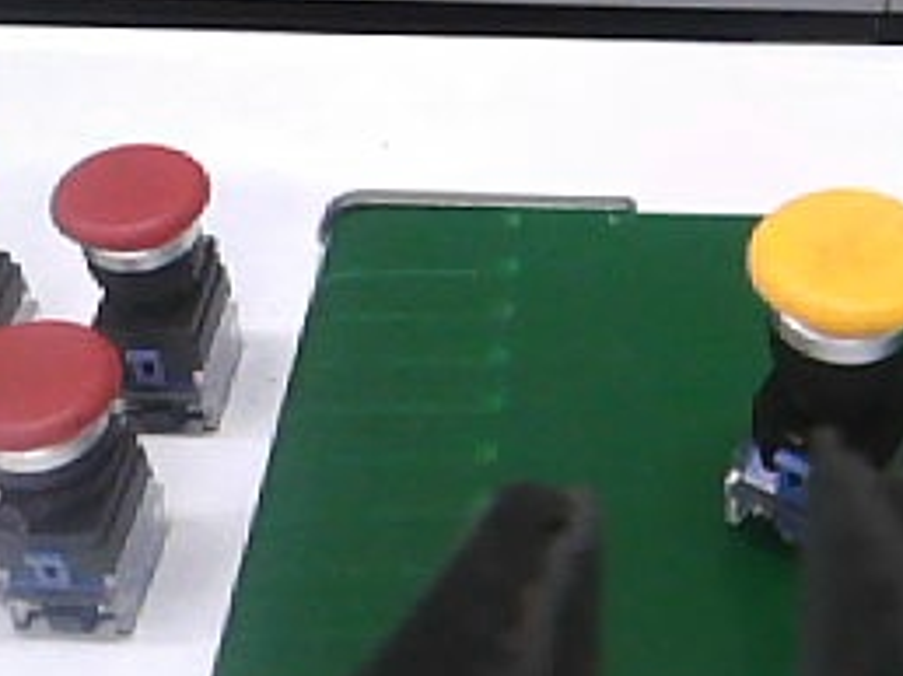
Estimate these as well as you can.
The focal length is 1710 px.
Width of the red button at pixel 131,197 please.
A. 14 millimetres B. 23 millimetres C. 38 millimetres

C. 38 millimetres

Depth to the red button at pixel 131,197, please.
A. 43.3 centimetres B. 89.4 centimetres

A. 43.3 centimetres

